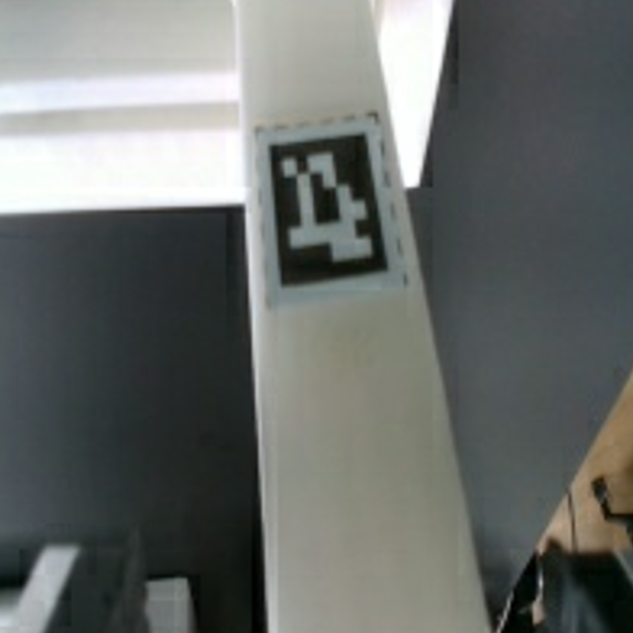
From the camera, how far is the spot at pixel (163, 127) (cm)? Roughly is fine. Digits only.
17

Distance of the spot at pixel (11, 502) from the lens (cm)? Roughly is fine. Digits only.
34

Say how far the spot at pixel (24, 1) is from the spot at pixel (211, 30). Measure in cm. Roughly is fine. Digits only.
6

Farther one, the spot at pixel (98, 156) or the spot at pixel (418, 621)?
spot at pixel (98, 156)

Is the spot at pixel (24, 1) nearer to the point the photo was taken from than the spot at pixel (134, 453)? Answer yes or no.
yes

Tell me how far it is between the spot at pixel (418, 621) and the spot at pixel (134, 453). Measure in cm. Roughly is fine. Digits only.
28

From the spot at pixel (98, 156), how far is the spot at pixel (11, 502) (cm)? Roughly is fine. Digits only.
24

